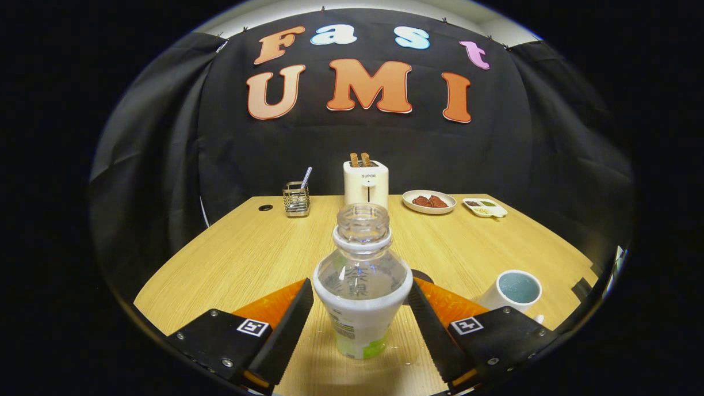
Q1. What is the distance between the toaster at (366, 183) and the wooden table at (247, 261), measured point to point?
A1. Estimated: 348 millimetres.

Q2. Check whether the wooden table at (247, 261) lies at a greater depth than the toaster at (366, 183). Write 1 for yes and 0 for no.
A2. 0

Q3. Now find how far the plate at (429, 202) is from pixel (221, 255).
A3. Roughly 643 millimetres in a straight line.

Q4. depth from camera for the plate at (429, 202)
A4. About 611 millimetres.

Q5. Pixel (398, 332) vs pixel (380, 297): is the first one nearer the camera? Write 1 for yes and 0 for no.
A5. 0

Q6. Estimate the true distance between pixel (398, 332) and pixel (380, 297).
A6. Best guess: 172 millimetres.

